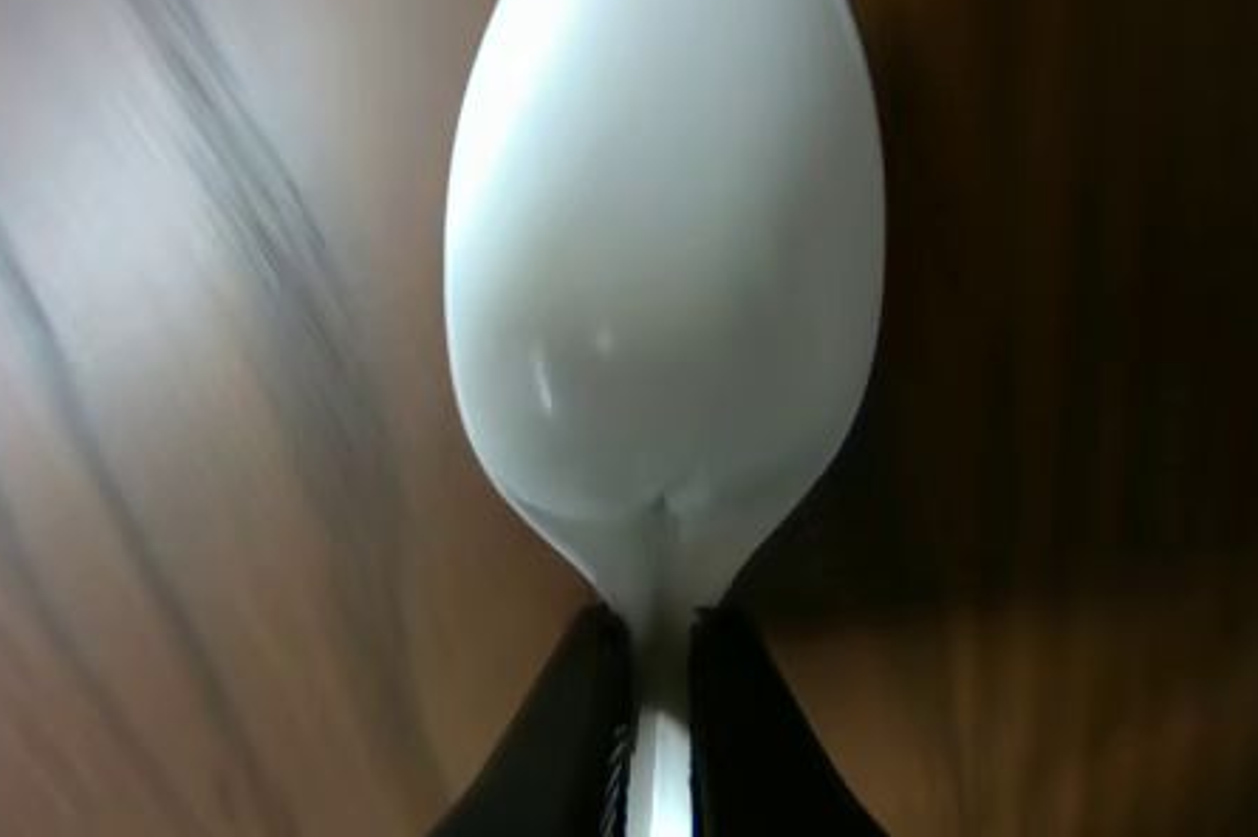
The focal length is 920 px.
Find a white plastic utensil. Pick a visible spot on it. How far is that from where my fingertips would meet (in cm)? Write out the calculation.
Where the fingertips would meet: at (639, 656), depth ≈ 9.5 cm
White plastic utensil: at (662, 188), depth ≈ 7.5 cm
Ahead = object depth - fingertip depth = 7.5 - 9.5 = -2.0 cm
Right of the fingertips ≈ 0.2 cm
Down from the fingertips ≈ -4.5 cm
Straight-line distance = √(ahead² + right² + down²) = √((-2.0)² + 0.2² + (-4.5)²) = 4.9 cm
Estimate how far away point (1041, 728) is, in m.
0.114
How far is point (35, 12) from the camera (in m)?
0.071
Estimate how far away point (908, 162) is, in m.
0.078
